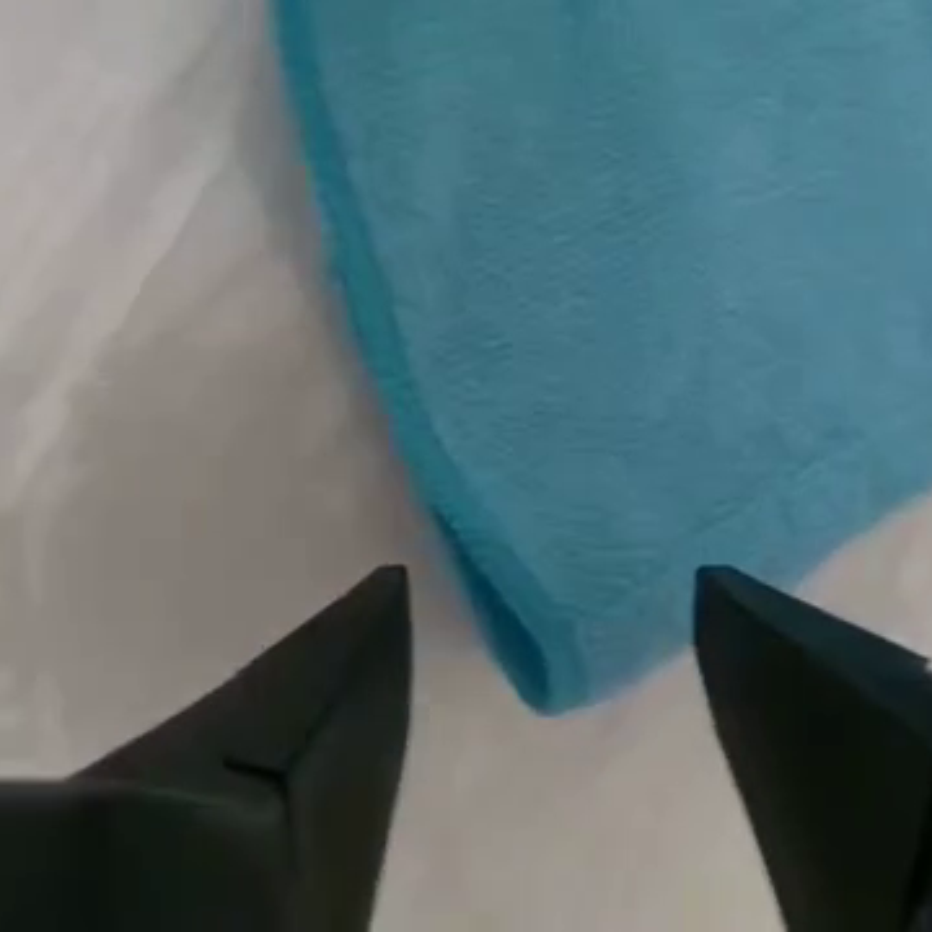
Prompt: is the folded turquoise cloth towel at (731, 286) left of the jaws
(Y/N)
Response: N

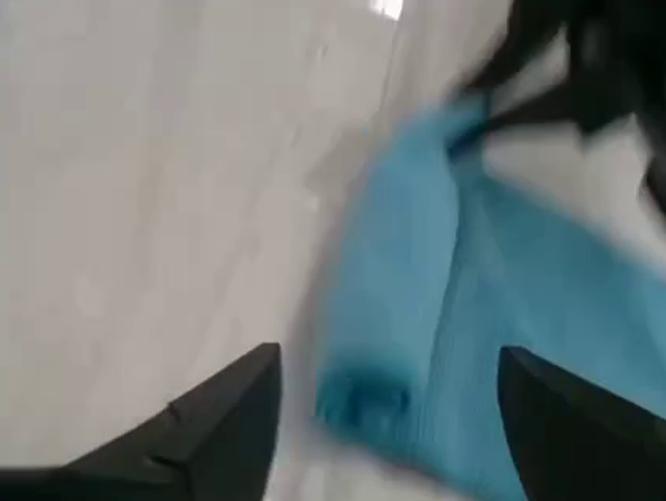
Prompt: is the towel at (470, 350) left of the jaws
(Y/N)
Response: N

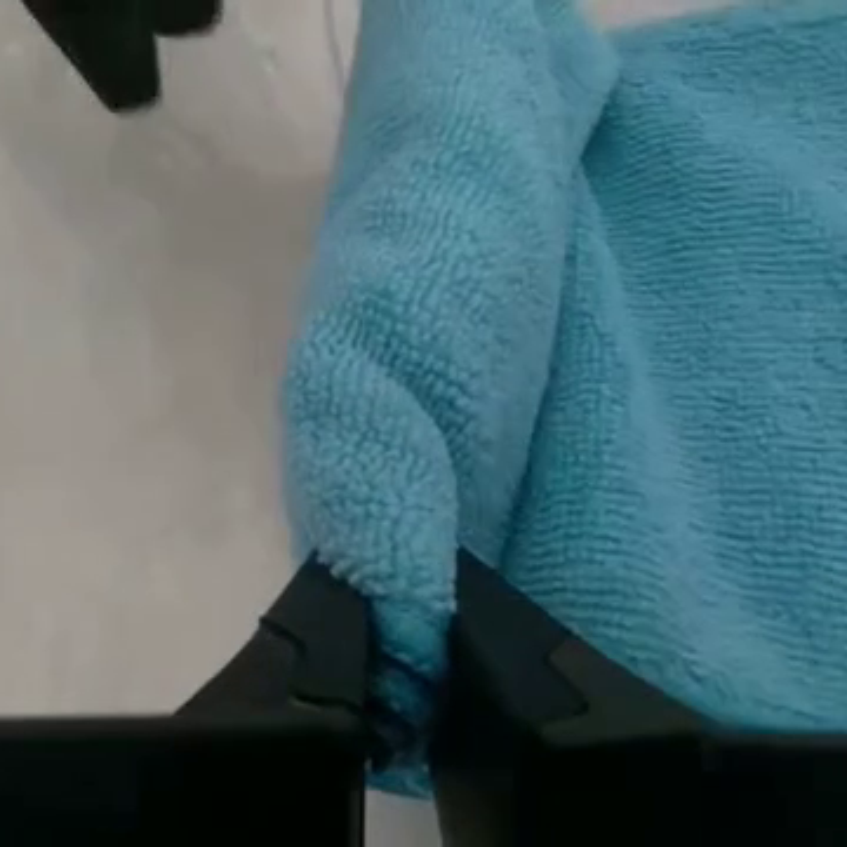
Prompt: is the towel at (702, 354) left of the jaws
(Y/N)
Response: N

